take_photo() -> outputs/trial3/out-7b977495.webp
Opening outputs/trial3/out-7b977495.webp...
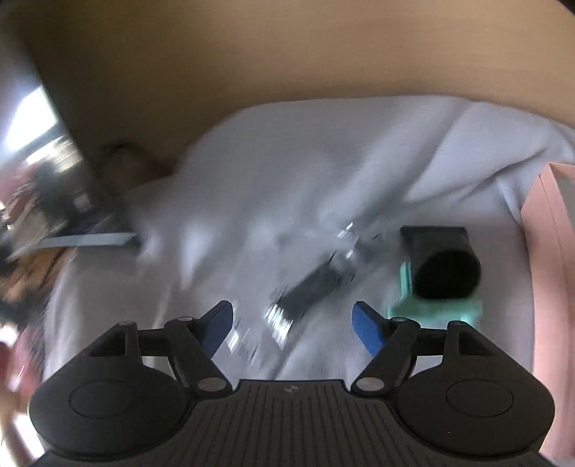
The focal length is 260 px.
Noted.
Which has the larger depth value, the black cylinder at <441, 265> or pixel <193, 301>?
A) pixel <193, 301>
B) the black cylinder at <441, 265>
A) pixel <193, 301>
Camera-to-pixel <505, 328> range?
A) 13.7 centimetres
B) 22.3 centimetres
A) 13.7 centimetres
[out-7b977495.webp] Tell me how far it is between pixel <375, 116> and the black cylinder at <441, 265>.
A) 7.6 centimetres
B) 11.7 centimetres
B) 11.7 centimetres
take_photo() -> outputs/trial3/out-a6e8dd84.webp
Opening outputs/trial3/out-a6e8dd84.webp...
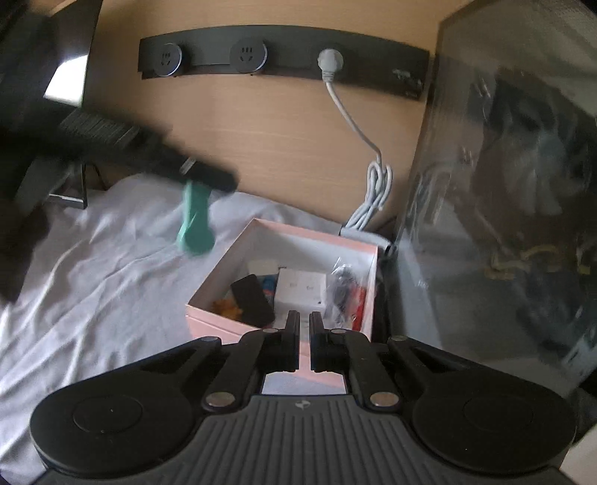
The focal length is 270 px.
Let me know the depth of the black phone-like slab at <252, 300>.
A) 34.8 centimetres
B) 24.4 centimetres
A) 34.8 centimetres
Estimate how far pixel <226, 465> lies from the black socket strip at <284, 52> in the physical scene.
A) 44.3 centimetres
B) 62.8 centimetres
A) 44.3 centimetres
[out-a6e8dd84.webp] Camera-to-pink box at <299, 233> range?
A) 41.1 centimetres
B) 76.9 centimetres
A) 41.1 centimetres
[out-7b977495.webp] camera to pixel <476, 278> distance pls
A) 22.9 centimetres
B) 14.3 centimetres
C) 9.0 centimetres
B) 14.3 centimetres
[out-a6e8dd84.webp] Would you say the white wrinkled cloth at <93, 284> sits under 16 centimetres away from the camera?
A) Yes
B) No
B) No
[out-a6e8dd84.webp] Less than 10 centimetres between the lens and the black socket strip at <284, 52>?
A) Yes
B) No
B) No
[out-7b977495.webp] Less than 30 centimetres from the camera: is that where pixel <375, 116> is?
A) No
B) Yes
B) Yes
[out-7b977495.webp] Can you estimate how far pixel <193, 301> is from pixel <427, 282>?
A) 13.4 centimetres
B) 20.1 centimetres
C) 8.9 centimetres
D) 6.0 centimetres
B) 20.1 centimetres
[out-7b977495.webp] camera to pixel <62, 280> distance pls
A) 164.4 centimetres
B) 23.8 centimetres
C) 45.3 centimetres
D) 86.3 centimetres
B) 23.8 centimetres
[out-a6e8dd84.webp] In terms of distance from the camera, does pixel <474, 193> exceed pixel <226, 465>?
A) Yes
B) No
A) Yes
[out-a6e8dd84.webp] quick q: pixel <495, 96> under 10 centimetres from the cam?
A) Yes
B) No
B) No
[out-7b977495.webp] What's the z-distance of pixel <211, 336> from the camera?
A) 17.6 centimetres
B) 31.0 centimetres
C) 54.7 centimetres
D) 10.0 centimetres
D) 10.0 centimetres
